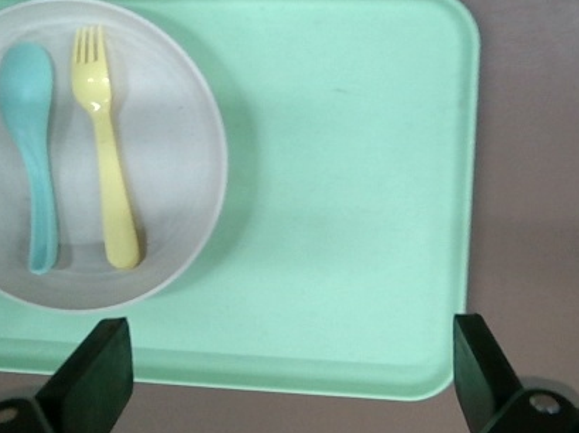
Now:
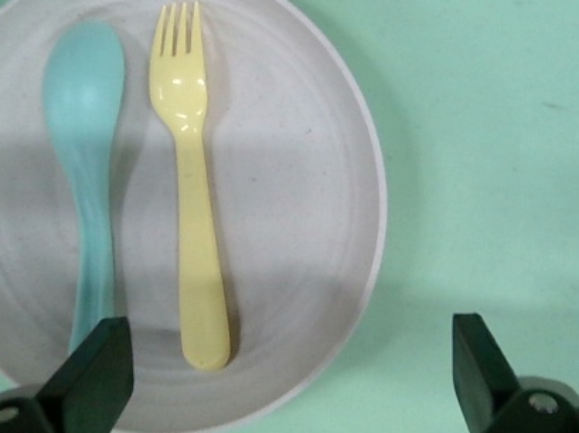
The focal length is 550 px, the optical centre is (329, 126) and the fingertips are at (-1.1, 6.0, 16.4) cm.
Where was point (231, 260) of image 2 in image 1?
[136, 195]
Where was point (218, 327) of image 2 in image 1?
[130, 242]
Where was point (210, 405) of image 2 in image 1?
[127, 290]
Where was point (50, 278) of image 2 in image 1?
[10, 217]
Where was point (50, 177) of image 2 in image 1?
[5, 149]
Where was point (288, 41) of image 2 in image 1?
[162, 52]
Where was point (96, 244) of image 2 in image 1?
[42, 193]
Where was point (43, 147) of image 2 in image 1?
out of view
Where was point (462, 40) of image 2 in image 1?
[280, 48]
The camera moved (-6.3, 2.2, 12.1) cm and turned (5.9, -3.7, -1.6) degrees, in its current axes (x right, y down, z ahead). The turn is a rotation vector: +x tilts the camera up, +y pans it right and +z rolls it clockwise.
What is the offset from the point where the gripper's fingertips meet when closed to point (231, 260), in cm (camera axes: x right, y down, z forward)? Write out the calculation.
Same point in image 1: (136, 195)
Lens distortion: small
Without the rotation = (136, 195) rotated by (-5.9, 3.7, 1.6) degrees = (169, 247)
Disparity in x = 169 − 231 = -62 px
Pixels from centre = 169 − 329 = -160 px
Depth = (focal length × move right − pixels from centre × move ahead) ÷ disparity = (550 × (-6.3) − (-160) × 12.1) ÷ (-62) = (-3465 − (-1936)) ÷ (-62) = -1529 ÷ (-62) = 24.7 cm
Right of the camera = (x − centre x) × depth ÷ focal length = (231 − 329) × 24.7 ÷ 550 = -4.4 cm
Down from the camera = (y − centre y) × depth ÷ focal length = (260 − 126) × 24.7 ÷ 550 = 6.0 cm
From the fingertips = (right, down, depth) − fingertips = (-4.4, 6.0, 24.7) − (-1.1, 6.0, 16.4) = (-3.3, 0.0, 8.3) cm
Between the fingers? no
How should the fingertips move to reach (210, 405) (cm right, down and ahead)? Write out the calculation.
Same point in image 1: (127, 290)
Lens distortion: small
Without the rotation = (127, 290) rotated by (-5.9, 3.7, 1.6) degrees = (155, 344)
Disparity in y = 344 − 405 = -61 px
Pixels from centre = 344 − 126 = 218 px
Depth = (focal length × move down − pixels from centre × move ahead) ÷ disparity = (550 × 2.2 − 218 × 12.1) ÷ (-61) = (1210 − 2637.8) ÷ (-61) = -1427.8 ÷ (-61) = 23.4 cm
Right of the camera = (x − centre x) × depth ÷ focal length = (210 − 329) × 23.4 ÷ 550 = -5.1 cm
Down from the camera = (y − centre y) × depth ÷ focal length = (405 − 126) × 23.4 ÷ 550 = 11.9 cm
From the fingertips = (right, down, depth) − fingertips = (-5.1, 11.9, 23.4) − (-1.1, 6.0, 16.4) = (-4.0, 5.9, 7.0) cm
Between the fingers? no
